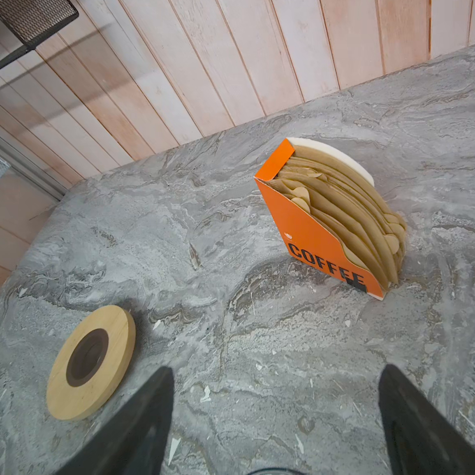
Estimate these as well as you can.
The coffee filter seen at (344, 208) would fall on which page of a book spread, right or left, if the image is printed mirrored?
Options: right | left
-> left
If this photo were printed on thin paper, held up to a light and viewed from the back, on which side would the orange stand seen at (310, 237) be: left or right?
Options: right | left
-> left
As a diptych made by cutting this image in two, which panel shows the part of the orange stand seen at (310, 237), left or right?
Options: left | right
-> right
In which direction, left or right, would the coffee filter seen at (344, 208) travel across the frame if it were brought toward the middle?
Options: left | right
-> left
